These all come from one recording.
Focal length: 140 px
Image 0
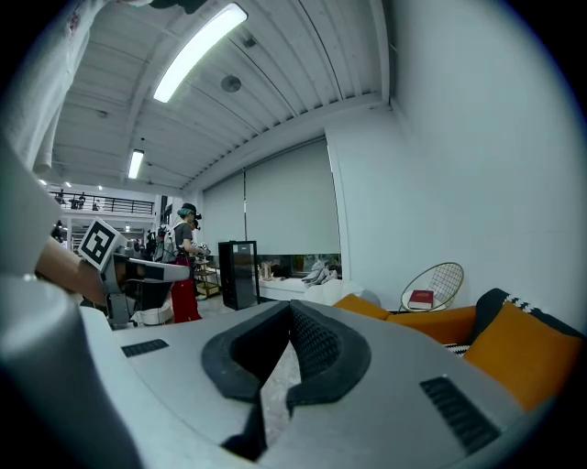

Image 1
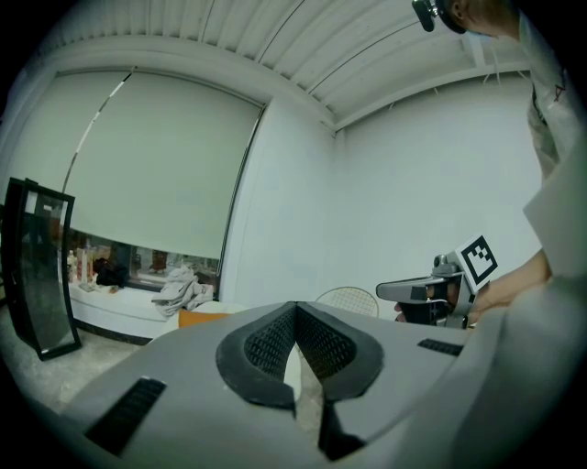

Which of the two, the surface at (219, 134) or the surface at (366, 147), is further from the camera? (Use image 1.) surface at (366, 147)
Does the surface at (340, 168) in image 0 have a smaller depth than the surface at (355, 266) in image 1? no
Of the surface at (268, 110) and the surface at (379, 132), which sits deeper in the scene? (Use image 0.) surface at (268, 110)
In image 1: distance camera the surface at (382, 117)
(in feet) 3.9
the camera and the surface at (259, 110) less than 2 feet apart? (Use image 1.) no
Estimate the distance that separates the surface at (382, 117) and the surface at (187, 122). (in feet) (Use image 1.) 6.9
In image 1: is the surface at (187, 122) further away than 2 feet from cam yes
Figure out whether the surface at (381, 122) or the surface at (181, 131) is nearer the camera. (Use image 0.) surface at (381, 122)
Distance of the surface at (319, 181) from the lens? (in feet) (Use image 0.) 6.3
